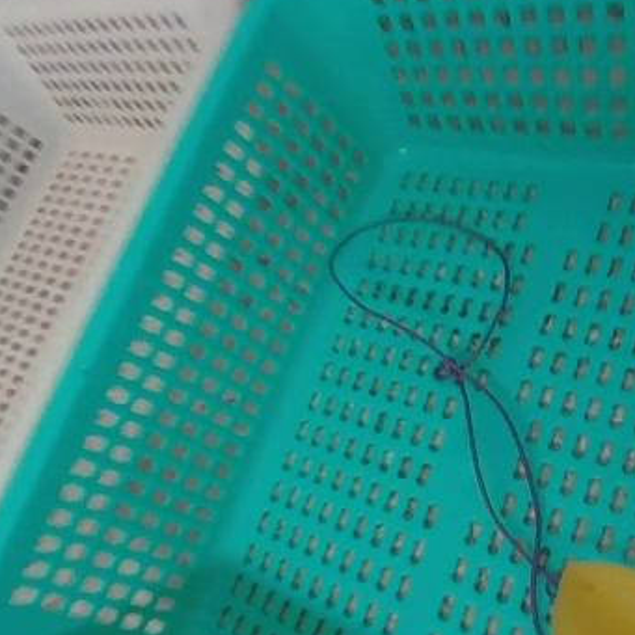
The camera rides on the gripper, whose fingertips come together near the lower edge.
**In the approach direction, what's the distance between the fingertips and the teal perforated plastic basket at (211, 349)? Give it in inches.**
8.6in.

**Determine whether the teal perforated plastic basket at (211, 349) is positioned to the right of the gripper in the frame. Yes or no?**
No.

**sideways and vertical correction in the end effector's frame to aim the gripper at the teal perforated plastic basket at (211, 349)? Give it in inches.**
0.7in to the left; 2.9in down.

